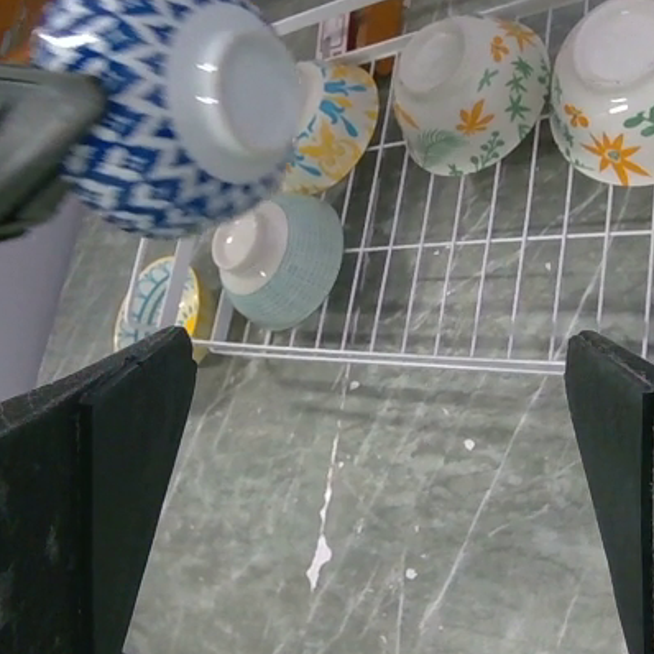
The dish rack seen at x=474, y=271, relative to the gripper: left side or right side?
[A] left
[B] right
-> [B] right
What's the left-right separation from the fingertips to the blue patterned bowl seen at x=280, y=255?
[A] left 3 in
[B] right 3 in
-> [A] left 3 in
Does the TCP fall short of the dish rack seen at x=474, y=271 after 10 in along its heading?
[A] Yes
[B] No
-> [B] No
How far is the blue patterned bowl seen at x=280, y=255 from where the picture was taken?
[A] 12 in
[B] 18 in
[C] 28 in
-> [B] 18 in
